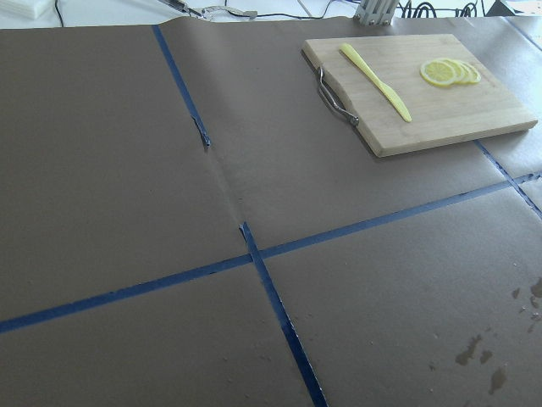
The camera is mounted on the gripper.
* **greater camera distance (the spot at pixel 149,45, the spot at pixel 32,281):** The spot at pixel 149,45.
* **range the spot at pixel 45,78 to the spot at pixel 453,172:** 536 millimetres.
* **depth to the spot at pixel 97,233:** 372 millimetres.
